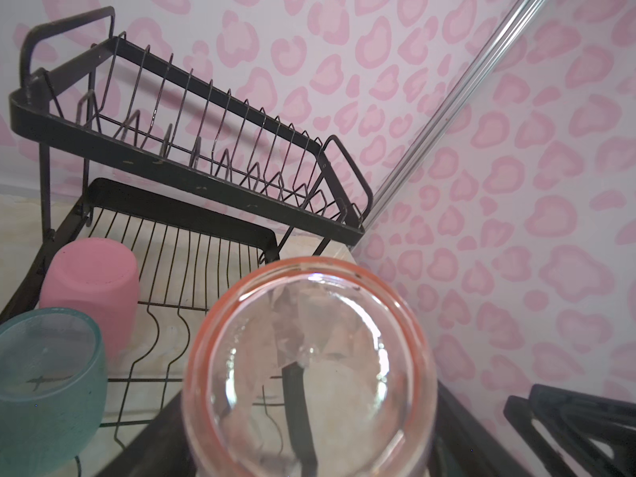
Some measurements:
Prompt: Nearer to camera: pixel [444, 390], or the pink tumbler @ [90, 289]?
[1] pixel [444, 390]
[2] the pink tumbler @ [90, 289]
Response: [1]

Prompt: how far away is the pink tumbler @ [90, 289] from pixel [143, 458]
[1] 0.145 meters
[2] 0.211 meters
[3] 0.308 meters
[4] 0.449 meters
Response: [2]

Prompt: From where this photo was taken, how far away is the frosted blue-grey cup @ [38, 384]?
[1] 0.300 meters
[2] 0.081 meters
[3] 0.577 meters
[4] 0.156 meters
Response: [4]

Prompt: Which one is farther, camera-wise: pixel [381, 379] or pixel [504, 123]?
[1] pixel [504, 123]
[2] pixel [381, 379]
Response: [1]

Prompt: From where this photo was taken, how far away is pixel [143, 458]?
[1] 0.040 meters
[2] 0.137 meters
[3] 0.091 meters
[4] 0.060 meters
Response: [4]

Prompt: From where this photo was taken, how far away is pixel [533, 234]?
[1] 0.279 meters
[2] 0.156 meters
[3] 0.498 meters
Response: [3]

